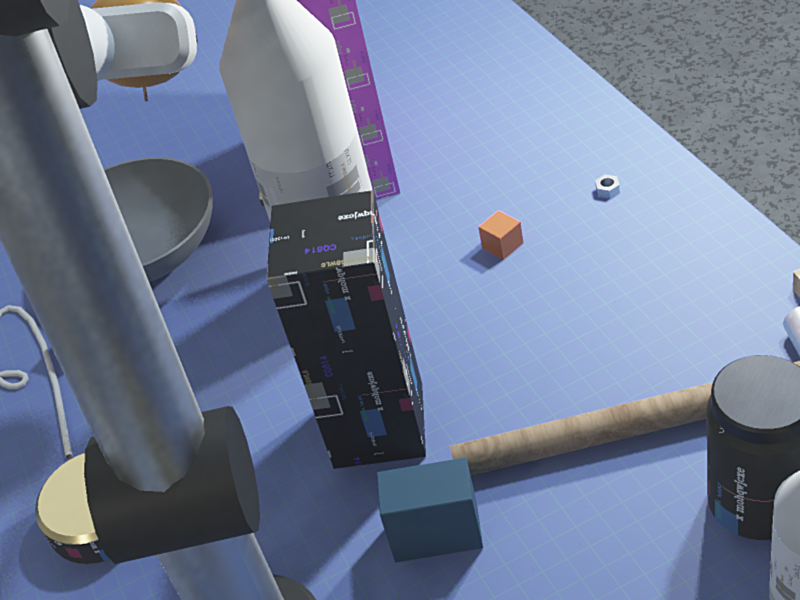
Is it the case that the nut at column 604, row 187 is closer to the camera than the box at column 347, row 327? No.
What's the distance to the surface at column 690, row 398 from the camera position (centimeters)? 89.6
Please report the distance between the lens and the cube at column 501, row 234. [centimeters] 105.2
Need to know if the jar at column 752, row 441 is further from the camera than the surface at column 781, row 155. No.
